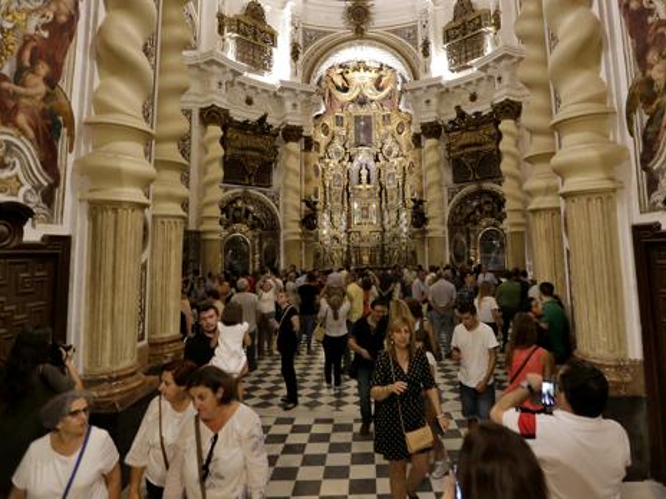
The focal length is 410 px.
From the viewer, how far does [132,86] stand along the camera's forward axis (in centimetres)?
363

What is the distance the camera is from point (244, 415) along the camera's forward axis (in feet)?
6.64

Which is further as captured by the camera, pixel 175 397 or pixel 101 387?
pixel 101 387

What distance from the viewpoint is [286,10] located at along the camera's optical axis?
15.8 meters

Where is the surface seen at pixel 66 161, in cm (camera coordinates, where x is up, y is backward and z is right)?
(66, -325, -197)

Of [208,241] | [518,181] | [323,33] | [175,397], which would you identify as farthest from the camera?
[323,33]

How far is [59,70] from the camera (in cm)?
317

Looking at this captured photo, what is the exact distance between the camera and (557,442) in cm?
150

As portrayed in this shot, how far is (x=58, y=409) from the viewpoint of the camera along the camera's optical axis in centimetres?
185

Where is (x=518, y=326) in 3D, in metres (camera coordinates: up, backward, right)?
(-0.54, -2.73, 1.30)

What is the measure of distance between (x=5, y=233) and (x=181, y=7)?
3.47m

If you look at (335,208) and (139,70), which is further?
(335,208)

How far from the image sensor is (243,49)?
14299 mm

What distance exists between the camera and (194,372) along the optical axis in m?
2.15

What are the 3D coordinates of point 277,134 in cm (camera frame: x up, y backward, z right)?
(421, -1507, -195)

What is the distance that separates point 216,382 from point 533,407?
2.11m

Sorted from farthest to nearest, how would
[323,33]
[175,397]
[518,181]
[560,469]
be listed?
[323,33], [518,181], [175,397], [560,469]

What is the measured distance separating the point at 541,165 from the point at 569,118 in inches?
94.0

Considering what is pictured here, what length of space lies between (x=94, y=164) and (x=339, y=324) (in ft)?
10.4

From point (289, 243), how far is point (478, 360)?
40.3 ft

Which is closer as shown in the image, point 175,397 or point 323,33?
point 175,397

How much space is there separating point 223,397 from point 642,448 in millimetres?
3199

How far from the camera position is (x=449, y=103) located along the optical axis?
14.8 metres
